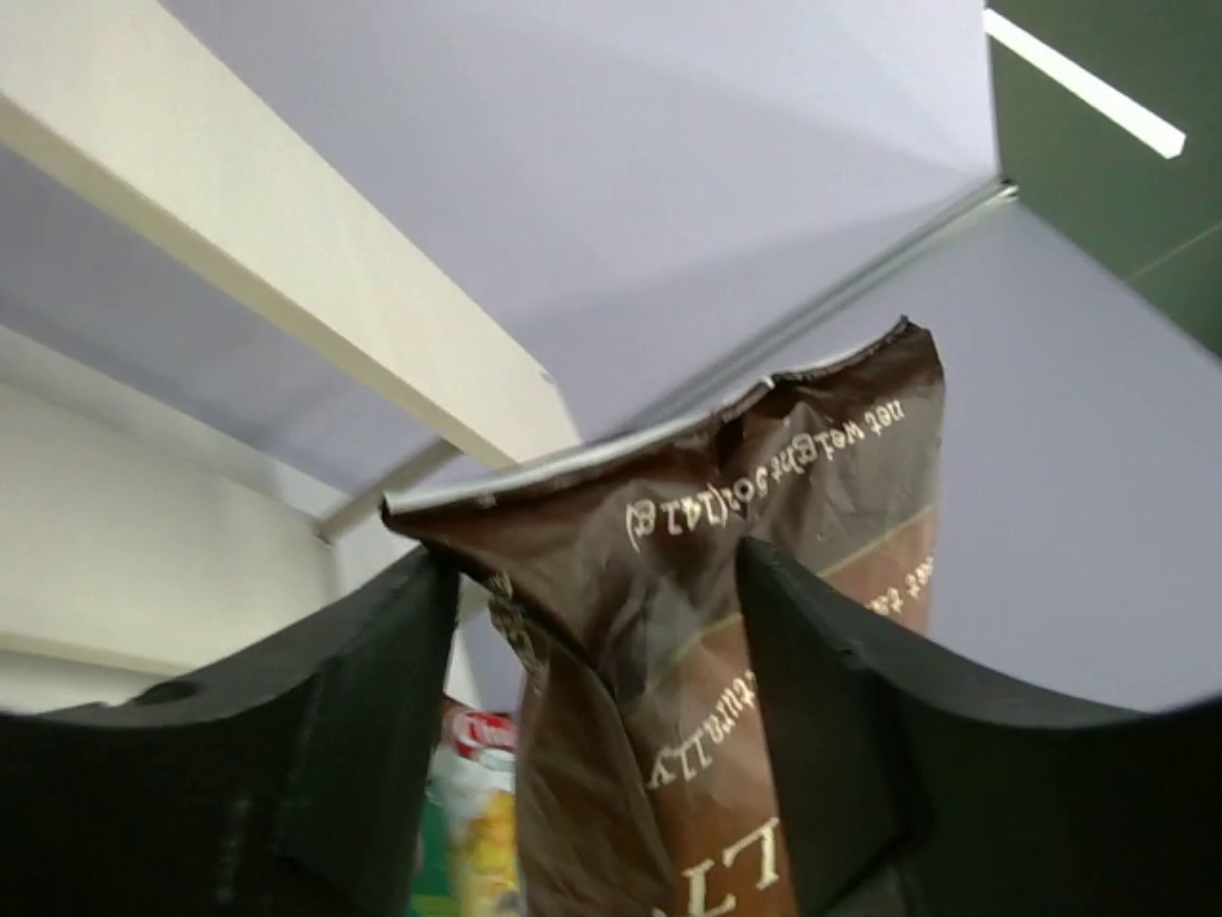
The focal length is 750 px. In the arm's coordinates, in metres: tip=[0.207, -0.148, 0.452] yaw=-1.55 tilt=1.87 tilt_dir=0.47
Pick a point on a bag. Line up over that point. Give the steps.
Bag: pixel (802, 497)
Spot straight below the gripper: (604, 562)
Offset right in the picture ≈ 0.016 m
Offset up in the picture ≈ 0.011 m
Picture right, in the arm's axes = (cos(yaw), sin(yaw)) = (cos(-1.55), sin(-1.55)) = (0.021, -1.000)
Picture up, in the arm's axes = (-sin(yaw), cos(yaw)) = (1.000, 0.021)
Move = offset right × picture right + offset up × picture up = 0.016 × (0.021, -1.000) + 0.011 × (1.000, 0.021) = (0.011, -0.016) m
Target = tip + move = (0.207, -0.148) + (0.011, -0.016) = (0.218, -0.164) m
Distance to move = √(0.011² + (-0.016)²) = 0.019 m
Lined up before moving (within 0.02 m)? 0.019 < 0.02, so yes
